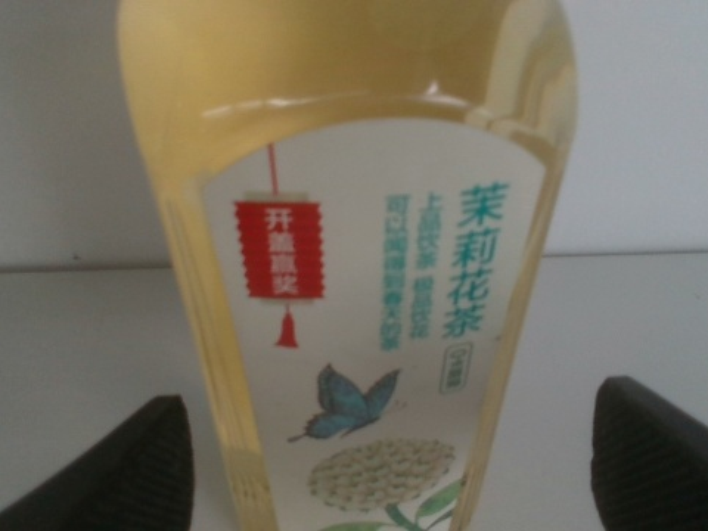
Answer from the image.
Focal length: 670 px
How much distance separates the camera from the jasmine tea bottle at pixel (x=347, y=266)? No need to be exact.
96 millimeters
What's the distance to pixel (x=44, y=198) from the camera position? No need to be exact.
232 millimeters
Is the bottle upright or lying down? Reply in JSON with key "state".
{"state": "upright"}
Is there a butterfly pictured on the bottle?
Yes, there is.
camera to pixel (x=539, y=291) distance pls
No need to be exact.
247 millimeters
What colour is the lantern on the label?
The lantern is red.
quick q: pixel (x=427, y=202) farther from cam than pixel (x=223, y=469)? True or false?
False
